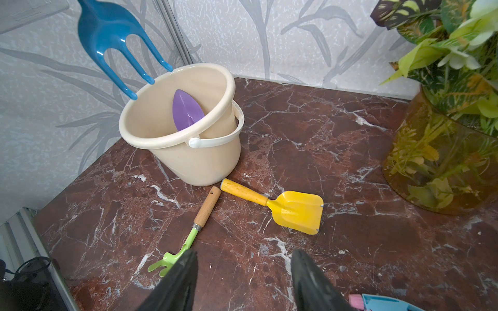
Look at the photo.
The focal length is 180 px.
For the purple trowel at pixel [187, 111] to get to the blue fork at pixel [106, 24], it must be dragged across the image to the left.
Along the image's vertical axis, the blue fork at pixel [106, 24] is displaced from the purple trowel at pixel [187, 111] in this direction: up.
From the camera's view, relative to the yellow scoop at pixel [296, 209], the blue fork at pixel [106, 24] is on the left.
